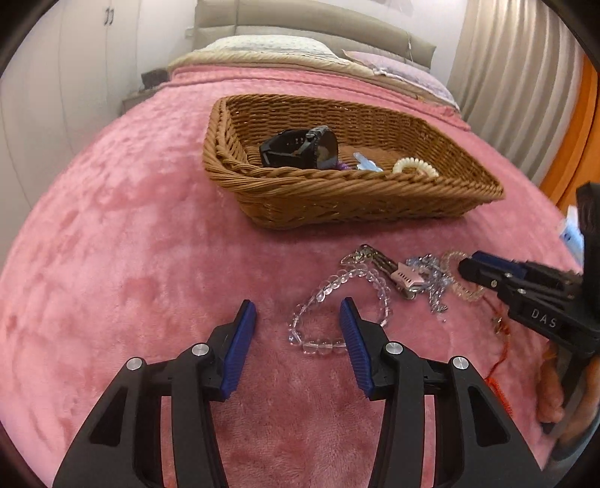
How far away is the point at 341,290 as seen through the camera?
13.5cm

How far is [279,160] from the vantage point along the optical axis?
0.517 ft

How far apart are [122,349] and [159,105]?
0.545 meters

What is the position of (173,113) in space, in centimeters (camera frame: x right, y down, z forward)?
(-24.2, -25.9, 33.7)

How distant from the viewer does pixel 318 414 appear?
8.6 cm

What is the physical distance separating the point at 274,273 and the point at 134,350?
0.306ft

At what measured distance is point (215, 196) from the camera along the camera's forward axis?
0.580 ft

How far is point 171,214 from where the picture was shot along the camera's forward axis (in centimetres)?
15.5

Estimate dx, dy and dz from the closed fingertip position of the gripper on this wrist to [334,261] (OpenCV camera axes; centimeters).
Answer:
(2.3, -2.6, 2.0)

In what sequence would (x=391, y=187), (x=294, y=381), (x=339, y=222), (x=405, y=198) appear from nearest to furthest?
(x=294, y=381) → (x=391, y=187) → (x=405, y=198) → (x=339, y=222)

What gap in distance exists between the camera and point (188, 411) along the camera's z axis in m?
0.046

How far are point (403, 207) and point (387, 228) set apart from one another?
0.078 ft

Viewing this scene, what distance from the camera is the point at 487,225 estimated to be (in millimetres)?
228

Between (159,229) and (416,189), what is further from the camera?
(159,229)

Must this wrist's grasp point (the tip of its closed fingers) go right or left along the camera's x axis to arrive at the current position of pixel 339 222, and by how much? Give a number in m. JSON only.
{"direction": "right", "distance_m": 0.031}

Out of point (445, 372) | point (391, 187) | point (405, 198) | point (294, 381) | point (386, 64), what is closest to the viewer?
point (445, 372)

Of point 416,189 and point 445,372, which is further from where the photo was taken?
point 416,189

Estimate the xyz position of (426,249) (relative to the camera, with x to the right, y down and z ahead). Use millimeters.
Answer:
(106, 1, 173)

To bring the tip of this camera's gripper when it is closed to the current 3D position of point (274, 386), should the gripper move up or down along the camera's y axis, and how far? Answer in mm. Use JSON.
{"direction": "down", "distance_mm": 29}

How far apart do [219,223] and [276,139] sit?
0.091 meters

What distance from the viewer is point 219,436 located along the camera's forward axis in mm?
72

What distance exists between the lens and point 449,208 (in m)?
0.186

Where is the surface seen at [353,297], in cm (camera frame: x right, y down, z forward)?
(3.2, 2.9, 13.4)

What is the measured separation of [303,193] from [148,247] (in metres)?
0.110

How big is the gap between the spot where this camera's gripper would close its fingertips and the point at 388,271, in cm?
6.6

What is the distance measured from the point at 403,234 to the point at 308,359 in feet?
0.432

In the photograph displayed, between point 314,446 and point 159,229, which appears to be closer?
point 314,446
